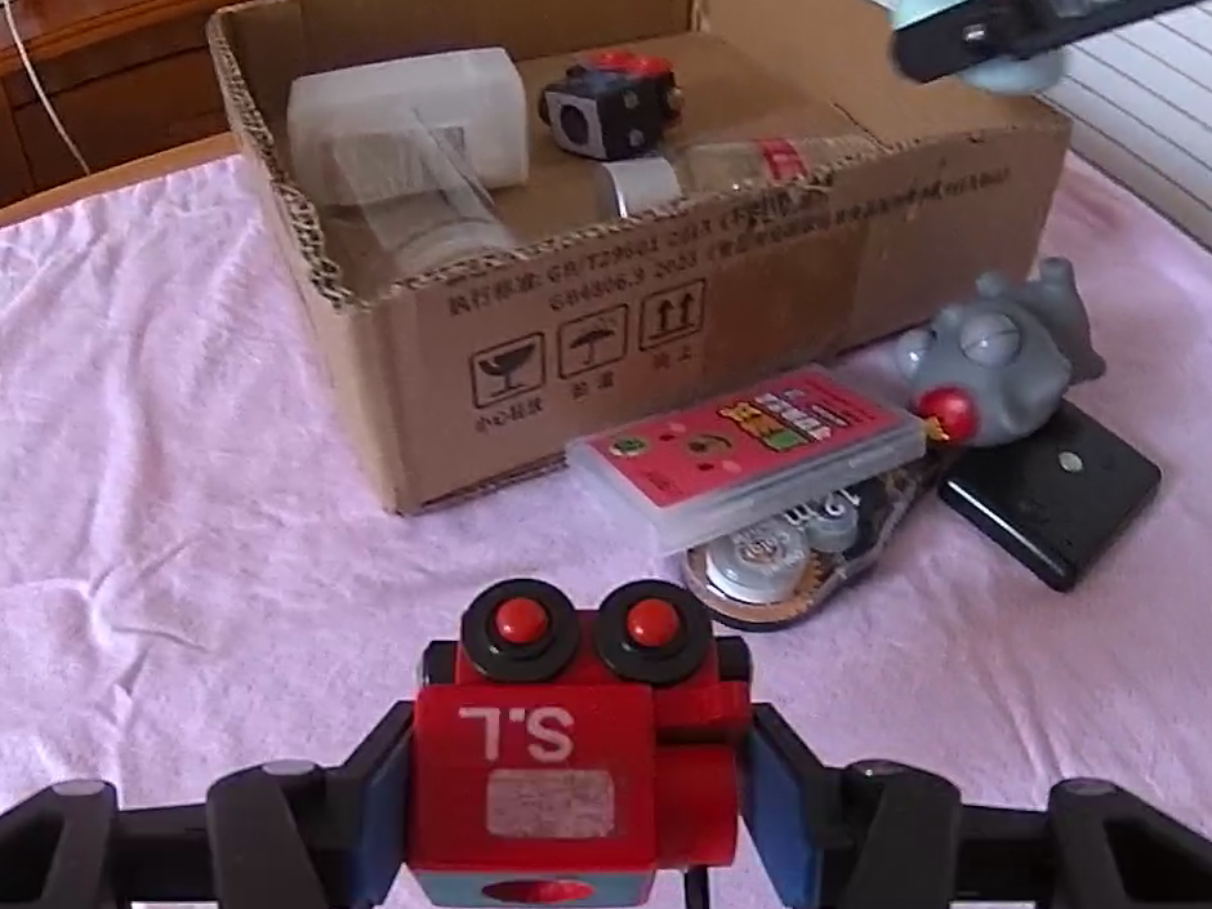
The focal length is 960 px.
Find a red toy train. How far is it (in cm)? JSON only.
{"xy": [571, 744], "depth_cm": 13.1}
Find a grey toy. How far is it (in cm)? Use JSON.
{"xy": [987, 371], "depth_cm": 24.5}
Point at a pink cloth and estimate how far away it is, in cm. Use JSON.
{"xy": [120, 552], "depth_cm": 25.3}
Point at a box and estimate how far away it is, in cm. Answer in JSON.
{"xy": [464, 371], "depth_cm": 23.3}
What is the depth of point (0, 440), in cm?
28.3
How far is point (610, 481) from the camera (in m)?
0.248
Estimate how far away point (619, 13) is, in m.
0.438
